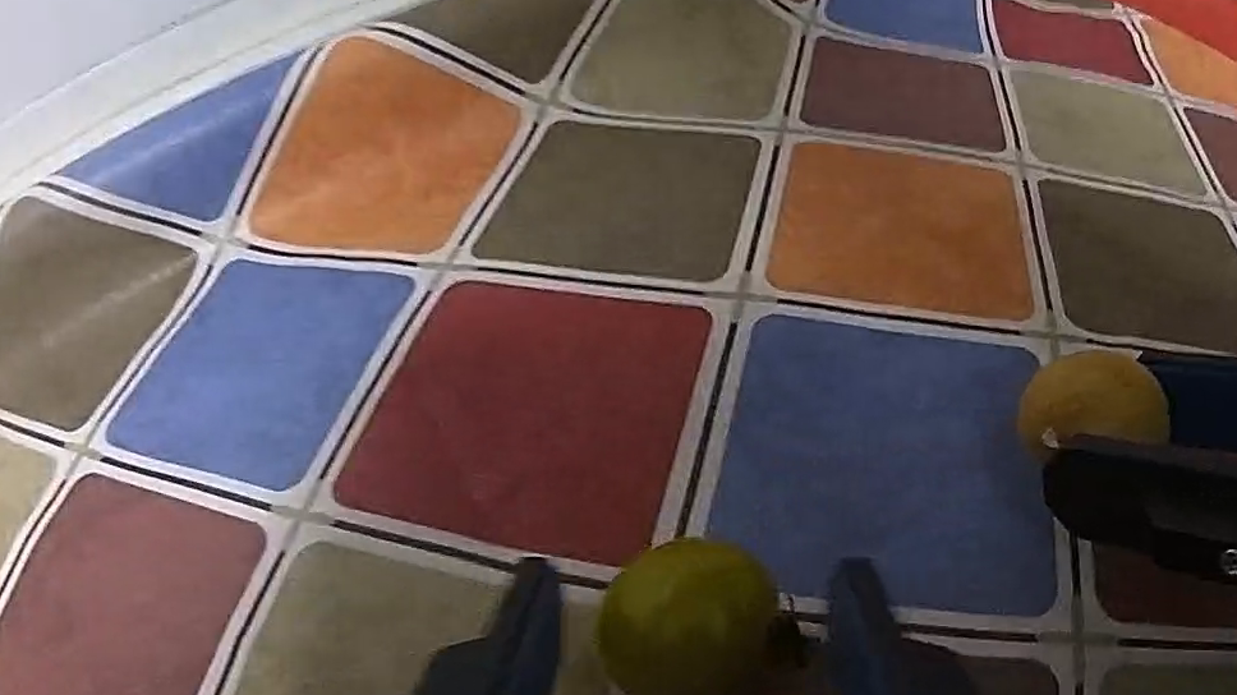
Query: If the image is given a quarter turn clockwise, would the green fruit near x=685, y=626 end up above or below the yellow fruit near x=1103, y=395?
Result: above
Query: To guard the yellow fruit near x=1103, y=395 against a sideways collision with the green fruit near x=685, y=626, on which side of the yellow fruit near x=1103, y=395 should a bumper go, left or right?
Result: left
